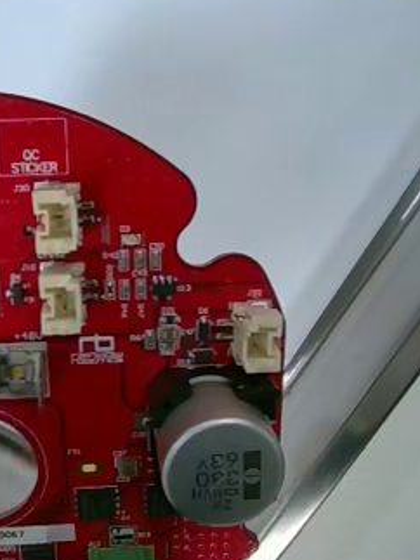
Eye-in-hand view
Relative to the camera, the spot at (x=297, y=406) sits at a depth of 0.216 m.
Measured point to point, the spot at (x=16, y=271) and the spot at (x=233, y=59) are 0.126 m apart.
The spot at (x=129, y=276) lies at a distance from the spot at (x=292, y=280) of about 0.122 m.
